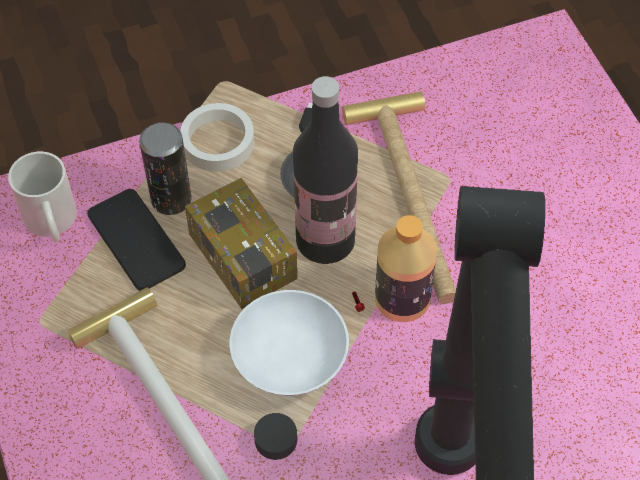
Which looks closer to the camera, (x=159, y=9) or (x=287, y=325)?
(x=287, y=325)

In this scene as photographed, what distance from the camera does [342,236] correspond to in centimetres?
159.6

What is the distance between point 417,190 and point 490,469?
0.709 meters

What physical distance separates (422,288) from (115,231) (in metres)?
0.408

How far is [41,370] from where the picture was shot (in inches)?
61.31

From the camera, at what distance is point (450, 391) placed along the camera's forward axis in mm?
1327

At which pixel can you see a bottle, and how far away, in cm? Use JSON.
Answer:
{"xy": [325, 180], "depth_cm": 148.7}

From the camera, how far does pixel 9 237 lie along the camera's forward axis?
1.662 m

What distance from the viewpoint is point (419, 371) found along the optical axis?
1555mm

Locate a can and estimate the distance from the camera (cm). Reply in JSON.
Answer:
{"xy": [165, 168], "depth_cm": 159.0}

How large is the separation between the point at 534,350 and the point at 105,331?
1.708ft

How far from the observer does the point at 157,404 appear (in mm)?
1511

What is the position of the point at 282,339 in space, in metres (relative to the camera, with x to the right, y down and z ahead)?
(-0.046, 0.121, 1.574)

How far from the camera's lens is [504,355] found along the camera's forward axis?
1.002 m

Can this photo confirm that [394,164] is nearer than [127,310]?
No

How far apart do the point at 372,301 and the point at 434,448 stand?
0.225m

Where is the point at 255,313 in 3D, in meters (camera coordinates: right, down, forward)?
(-0.078, 0.089, 1.570)

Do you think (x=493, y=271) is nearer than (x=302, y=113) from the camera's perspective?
Yes

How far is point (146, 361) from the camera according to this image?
5.037 ft
